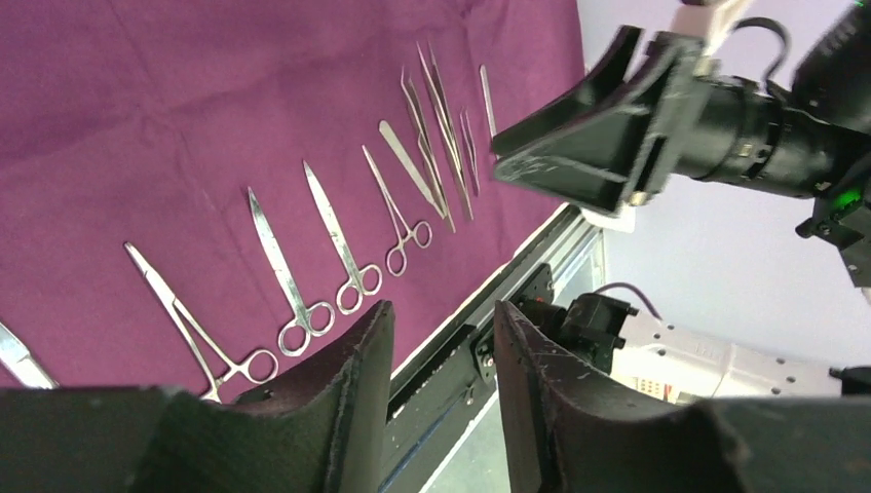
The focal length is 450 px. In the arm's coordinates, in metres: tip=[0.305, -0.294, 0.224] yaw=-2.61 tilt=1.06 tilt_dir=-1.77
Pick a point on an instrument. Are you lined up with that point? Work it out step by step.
Instrument: at (174, 307)
Where the gripper would land if lowered vertically: (194, 242)
Offset right in the image ~ -0.015 m
Offset up in the image ~ -0.040 m
Image right, in the arm's axes = (cos(yaw), sin(yaw)) = (cos(-2.61), sin(-2.61)) = (-0.862, -0.507)
Image up, in the arm's axes = (-sin(yaw), cos(yaw)) = (0.507, -0.862)
Move = offset right * image right + offset up * image up = -0.015 * (-0.862, -0.507) + (-0.040) * (0.507, -0.862) = (-0.007, 0.042) m
Target = tip + move = (0.305, -0.294) + (-0.007, 0.042) = (0.298, -0.252) m
Length of the move = sqrt((-0.007)**2 + 0.042**2) = 0.043 m
Lined up (within 0.02 m)? 0.043 >= 0.02, so no
